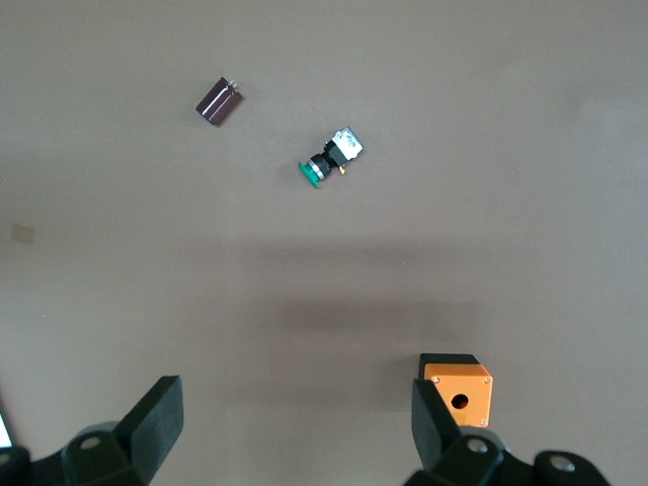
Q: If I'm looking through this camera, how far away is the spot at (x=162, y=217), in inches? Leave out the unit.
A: 20.2
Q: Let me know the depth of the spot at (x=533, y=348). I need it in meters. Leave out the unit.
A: 0.542
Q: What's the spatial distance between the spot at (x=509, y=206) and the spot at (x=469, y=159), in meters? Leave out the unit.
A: 0.082
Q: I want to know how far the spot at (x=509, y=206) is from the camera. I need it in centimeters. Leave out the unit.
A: 50.8
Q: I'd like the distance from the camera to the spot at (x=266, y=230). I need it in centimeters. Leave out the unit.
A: 51.5
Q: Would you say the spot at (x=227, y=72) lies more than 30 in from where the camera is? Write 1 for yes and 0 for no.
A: 0
